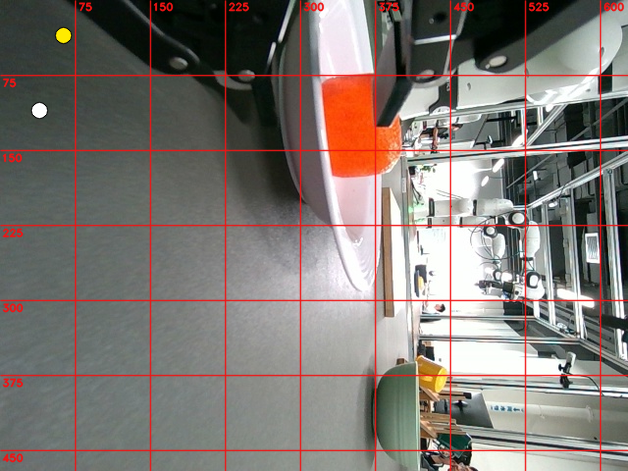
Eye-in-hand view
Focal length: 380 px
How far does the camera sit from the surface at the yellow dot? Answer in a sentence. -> Relative to the camera, the surface at the yellow dot sits at a depth of 8.1 centimetres.
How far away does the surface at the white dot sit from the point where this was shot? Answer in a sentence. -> The surface at the white dot is at a depth of 7.5 centimetres.
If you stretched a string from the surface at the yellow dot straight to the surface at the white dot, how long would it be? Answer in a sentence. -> The distance from the surface at the yellow dot to the surface at the white dot is 1.9 centimetres.
